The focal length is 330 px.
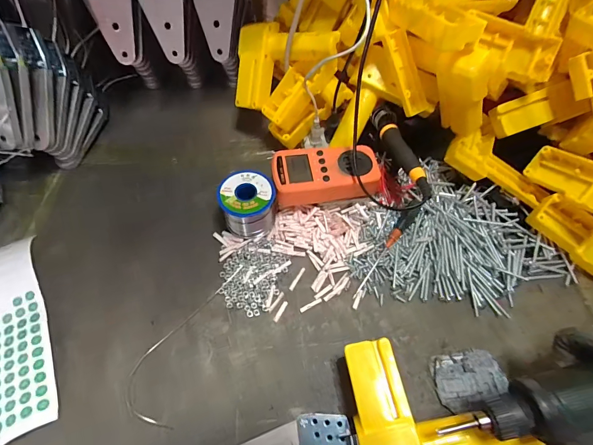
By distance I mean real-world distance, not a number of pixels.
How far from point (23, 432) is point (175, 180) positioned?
30.7cm

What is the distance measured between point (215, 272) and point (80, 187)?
0.771 ft

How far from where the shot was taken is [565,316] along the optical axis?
38.1 centimetres

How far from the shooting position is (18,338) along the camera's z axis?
333 millimetres

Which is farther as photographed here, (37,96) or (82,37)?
(82,37)

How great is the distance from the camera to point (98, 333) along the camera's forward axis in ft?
1.138

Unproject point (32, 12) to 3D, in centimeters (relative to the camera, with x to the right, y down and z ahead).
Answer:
(-32.1, -25.5, 39.4)

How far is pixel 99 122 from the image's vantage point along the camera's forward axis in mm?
495

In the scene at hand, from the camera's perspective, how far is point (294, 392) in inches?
12.79

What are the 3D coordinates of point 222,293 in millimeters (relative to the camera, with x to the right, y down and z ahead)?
(-85, 80, 374)

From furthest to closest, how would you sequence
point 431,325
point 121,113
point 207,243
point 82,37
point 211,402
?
point 121,113, point 82,37, point 207,243, point 431,325, point 211,402

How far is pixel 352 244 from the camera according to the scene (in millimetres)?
406

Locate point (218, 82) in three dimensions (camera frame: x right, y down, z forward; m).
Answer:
(-0.141, -0.250, 0.587)

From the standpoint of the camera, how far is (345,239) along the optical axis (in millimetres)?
409

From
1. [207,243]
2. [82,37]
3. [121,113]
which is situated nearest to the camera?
[207,243]

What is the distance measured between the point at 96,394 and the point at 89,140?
1.158ft

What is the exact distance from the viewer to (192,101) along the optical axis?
0.566m

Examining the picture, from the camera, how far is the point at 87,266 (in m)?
0.390

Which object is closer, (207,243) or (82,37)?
(207,243)

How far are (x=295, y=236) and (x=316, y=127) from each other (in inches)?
6.09

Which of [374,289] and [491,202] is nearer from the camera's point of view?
[374,289]

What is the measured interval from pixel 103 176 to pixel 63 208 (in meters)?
0.067

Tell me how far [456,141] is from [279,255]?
27.8 centimetres
